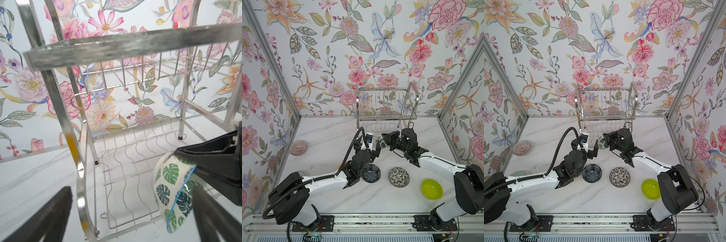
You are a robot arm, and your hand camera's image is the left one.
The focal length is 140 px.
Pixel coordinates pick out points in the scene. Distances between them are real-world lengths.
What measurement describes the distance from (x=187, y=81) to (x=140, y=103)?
0.224 m

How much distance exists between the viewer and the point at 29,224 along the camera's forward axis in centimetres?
6.8

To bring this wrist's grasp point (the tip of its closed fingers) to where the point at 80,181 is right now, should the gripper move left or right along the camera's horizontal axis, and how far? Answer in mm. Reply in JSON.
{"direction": "left", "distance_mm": 70}

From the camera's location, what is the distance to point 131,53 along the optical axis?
0.112 meters

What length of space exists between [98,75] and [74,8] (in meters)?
0.189

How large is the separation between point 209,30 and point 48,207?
0.178m

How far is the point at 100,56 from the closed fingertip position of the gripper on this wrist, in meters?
0.099

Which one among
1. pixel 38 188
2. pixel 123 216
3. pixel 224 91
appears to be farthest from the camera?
pixel 224 91

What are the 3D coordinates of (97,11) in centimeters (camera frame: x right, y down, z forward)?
(-7.0, -31.2, 41.4)

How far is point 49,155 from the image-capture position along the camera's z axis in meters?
0.526

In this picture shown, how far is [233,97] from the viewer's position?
0.261 m

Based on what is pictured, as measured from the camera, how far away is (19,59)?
1.444ft

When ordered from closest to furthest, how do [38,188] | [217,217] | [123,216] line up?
[217,217] < [123,216] < [38,188]

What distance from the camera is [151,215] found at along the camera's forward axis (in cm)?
30.3

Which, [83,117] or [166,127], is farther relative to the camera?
[166,127]

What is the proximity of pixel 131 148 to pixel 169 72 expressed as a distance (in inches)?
12.92

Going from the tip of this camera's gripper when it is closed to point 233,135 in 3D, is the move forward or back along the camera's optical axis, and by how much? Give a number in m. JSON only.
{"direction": "forward", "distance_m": 0.047}

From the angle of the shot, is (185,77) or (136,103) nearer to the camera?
(185,77)

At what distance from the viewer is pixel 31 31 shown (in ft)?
0.469

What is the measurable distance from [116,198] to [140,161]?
126 millimetres

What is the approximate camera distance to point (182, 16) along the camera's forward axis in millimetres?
450

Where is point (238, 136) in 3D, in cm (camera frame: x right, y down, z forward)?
(9.2, 1.1, 9.9)

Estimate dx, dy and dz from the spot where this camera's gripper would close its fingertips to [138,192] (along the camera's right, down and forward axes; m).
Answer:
(0.039, 0.123, 0.257)

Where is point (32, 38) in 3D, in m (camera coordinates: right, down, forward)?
(-0.090, -0.079, 0.146)

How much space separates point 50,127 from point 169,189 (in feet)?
1.704

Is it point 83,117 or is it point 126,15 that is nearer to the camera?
point 83,117

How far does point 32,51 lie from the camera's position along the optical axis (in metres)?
0.097
